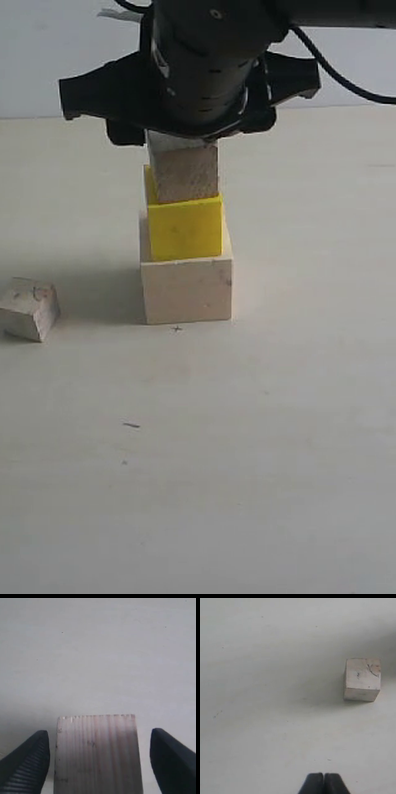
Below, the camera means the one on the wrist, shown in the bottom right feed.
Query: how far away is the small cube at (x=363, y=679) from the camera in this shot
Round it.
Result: 13 inches.
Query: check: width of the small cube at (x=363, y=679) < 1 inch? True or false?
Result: False.
